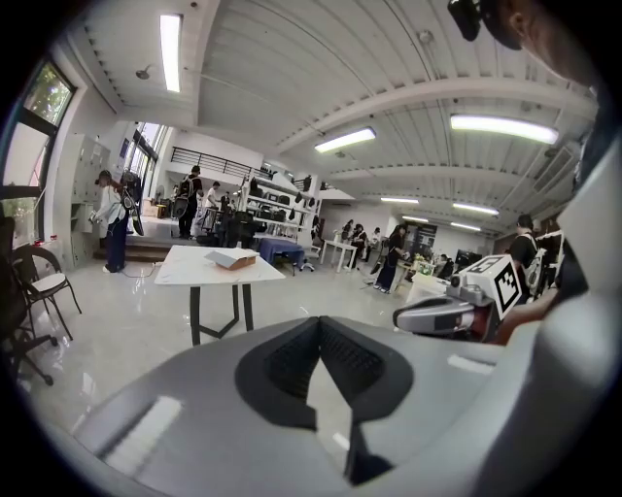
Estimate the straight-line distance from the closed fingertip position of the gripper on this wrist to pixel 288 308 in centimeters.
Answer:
191.9

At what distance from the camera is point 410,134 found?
5.766ft

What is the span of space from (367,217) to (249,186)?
4.329 meters

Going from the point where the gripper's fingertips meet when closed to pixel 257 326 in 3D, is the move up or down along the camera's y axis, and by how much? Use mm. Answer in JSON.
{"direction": "down", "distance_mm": 770}

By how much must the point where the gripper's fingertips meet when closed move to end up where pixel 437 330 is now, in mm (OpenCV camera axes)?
(147, 52, 27)

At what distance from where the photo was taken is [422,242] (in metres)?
5.071

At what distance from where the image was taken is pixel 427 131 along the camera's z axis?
1534mm

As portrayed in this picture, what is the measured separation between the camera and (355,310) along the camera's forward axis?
7.069 feet

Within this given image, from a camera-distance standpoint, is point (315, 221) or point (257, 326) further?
point (315, 221)

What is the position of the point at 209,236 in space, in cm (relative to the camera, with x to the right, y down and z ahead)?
(-205.1, -21.0, 250.3)

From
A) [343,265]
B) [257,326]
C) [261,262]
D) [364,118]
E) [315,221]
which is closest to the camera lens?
[261,262]

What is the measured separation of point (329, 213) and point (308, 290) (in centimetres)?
402.8

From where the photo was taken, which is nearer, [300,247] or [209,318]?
[209,318]

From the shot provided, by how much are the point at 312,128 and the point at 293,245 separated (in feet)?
7.139

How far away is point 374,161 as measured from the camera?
304.3cm

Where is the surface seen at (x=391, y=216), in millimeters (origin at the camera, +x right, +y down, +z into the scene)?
(2920, -1152, 5154)

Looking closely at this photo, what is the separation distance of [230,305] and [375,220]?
5.267 m

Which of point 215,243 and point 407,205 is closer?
point 215,243

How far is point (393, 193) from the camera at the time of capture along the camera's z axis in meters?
4.756

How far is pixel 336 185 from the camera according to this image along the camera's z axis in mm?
4914

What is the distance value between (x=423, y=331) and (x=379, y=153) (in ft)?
11.467

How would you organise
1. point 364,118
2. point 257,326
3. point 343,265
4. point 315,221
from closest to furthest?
point 257,326, point 364,118, point 315,221, point 343,265

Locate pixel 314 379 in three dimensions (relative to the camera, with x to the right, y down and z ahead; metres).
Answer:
(-0.001, 1.092, 0.965)

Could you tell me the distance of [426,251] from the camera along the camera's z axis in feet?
16.363

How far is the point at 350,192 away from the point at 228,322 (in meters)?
5.287

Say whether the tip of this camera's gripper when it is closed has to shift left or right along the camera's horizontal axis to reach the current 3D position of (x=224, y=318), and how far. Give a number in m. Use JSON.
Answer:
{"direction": "left", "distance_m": 0.947}

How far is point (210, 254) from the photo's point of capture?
77.5 centimetres
